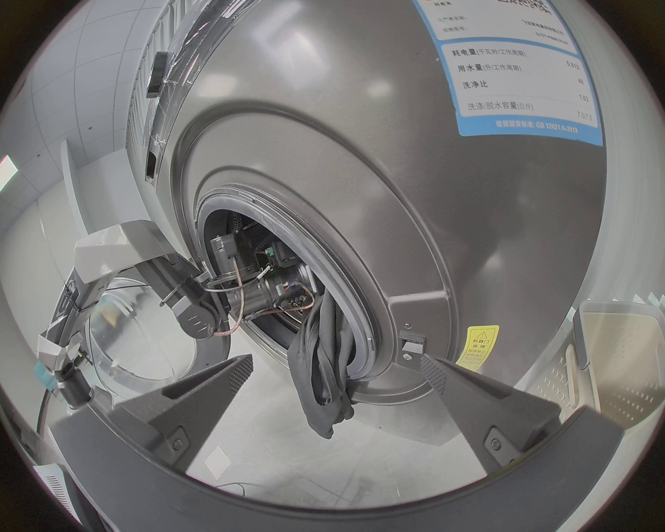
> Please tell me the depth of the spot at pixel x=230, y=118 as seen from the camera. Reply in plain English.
The spot at pixel x=230, y=118 lies at roughly 9.6 centimeters from the camera.
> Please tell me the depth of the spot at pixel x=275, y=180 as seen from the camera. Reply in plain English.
The spot at pixel x=275, y=180 lies at roughly 11.5 centimeters from the camera.
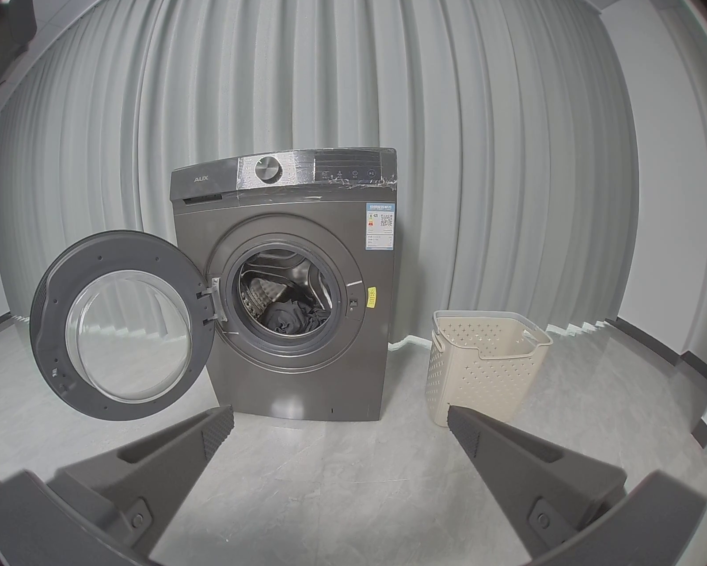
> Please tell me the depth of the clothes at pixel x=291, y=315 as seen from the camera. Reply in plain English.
The clothes at pixel x=291, y=315 lies at roughly 74.1 centimeters from the camera.
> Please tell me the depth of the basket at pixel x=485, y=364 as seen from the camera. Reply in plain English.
The basket at pixel x=485, y=364 lies at roughly 61.2 centimeters from the camera.
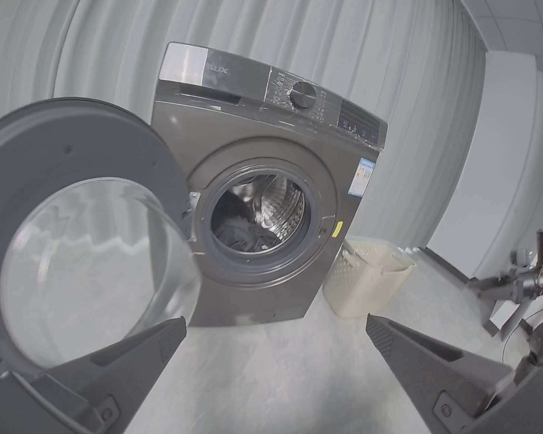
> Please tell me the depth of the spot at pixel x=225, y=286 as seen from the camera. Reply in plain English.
The spot at pixel x=225, y=286 lies at roughly 57.3 centimeters from the camera.
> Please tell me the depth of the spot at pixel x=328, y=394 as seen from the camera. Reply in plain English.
The spot at pixel x=328, y=394 lies at roughly 49.7 centimeters from the camera.
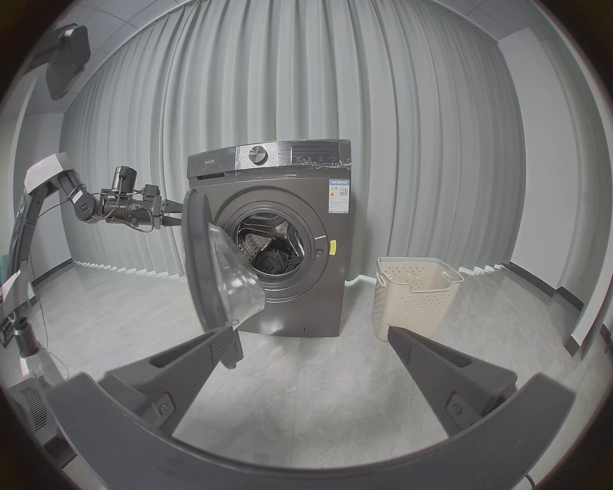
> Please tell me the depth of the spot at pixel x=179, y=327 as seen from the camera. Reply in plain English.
The spot at pixel x=179, y=327 lies at roughly 74.9 centimeters from the camera.
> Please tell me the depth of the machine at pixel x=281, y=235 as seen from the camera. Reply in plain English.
The machine at pixel x=281, y=235 lies at roughly 89.2 centimeters from the camera.
